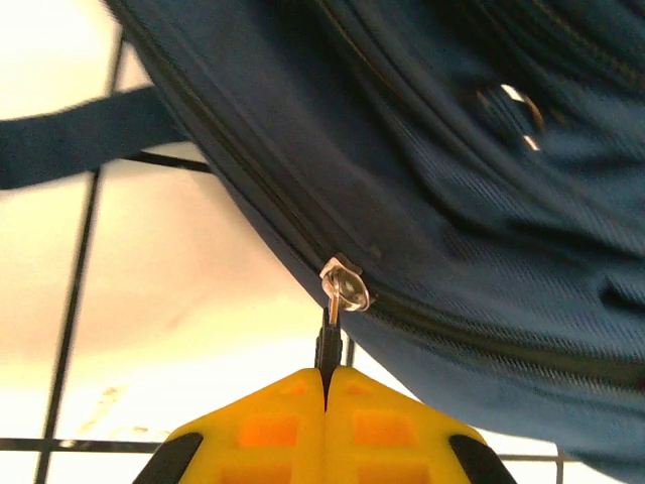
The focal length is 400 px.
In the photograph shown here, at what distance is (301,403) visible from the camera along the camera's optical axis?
74 millimetres

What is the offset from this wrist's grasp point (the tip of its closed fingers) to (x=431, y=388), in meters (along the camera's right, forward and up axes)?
(0.032, 0.024, -0.009)

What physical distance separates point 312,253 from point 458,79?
2.44 inches

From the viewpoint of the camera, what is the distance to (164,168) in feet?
0.471

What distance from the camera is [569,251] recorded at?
0.338 ft

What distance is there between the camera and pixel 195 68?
11.6 cm

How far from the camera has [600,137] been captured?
101 mm

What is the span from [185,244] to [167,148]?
36 millimetres

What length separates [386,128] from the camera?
112 mm

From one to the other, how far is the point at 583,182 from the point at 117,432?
0.161m

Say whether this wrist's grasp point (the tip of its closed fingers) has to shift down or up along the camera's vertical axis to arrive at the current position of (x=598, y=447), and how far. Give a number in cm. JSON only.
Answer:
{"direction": "down", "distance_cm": 2.3}

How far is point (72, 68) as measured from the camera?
0.139 metres

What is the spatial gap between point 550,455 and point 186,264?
0.171 meters

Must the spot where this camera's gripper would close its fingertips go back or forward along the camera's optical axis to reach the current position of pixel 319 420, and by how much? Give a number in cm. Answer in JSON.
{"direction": "back", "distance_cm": 2.6}

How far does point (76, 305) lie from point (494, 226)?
0.441 ft

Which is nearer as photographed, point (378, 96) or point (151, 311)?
point (378, 96)

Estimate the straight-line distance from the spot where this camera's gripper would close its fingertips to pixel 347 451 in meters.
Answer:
0.034

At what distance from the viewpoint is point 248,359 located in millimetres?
145

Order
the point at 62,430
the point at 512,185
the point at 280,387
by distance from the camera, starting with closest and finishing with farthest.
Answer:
1. the point at 280,387
2. the point at 512,185
3. the point at 62,430

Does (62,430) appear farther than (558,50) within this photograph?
Yes

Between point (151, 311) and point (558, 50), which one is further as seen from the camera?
point (151, 311)

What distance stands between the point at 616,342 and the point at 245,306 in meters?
0.111

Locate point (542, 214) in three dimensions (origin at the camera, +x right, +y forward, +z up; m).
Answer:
(0.057, 0.102, 0.008)

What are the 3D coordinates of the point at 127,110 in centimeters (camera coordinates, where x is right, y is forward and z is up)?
(-6.8, 13.9, 4.7)

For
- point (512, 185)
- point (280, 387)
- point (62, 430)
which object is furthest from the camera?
point (62, 430)

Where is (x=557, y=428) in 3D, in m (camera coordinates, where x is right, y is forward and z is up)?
(0.066, 0.110, -0.051)

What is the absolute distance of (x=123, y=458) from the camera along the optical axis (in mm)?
133
